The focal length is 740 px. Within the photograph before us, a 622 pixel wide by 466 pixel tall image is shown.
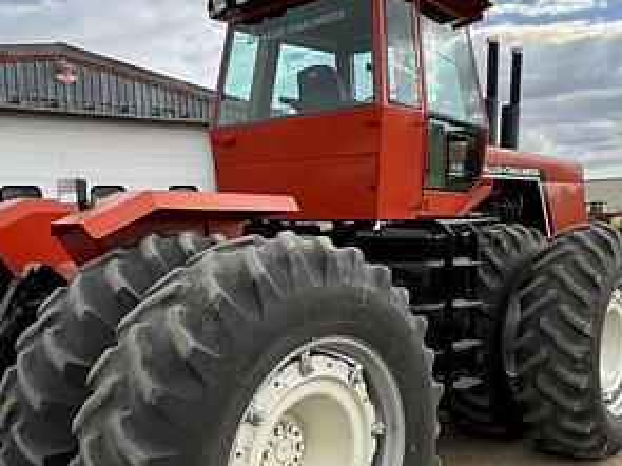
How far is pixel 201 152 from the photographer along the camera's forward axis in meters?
11.7

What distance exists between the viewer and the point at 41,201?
10.2 feet

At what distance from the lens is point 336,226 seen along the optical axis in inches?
149

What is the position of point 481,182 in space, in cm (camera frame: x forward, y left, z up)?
(448, -102, 30)

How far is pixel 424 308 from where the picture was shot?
11.7ft

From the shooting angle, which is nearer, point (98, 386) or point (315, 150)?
point (98, 386)

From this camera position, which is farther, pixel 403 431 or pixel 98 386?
pixel 403 431

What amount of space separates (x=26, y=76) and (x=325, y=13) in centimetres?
717

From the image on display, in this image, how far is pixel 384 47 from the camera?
11.5ft

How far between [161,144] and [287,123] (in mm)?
7761

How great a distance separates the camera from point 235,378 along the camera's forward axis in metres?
1.94

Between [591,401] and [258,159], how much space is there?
213cm

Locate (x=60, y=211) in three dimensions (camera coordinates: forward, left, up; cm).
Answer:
(289, 99, 8)

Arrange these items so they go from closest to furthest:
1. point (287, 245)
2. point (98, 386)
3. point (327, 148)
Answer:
point (98, 386), point (287, 245), point (327, 148)

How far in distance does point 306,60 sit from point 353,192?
80 cm

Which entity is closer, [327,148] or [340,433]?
[340,433]

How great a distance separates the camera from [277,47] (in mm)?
3953

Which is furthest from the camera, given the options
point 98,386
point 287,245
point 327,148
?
point 327,148

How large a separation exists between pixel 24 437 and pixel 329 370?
37.3 inches

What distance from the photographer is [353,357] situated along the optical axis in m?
2.46

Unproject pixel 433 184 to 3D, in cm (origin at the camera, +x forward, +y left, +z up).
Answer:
(395, -64, 25)

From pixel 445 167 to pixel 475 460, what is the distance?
1.62 meters

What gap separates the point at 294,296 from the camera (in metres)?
2.13
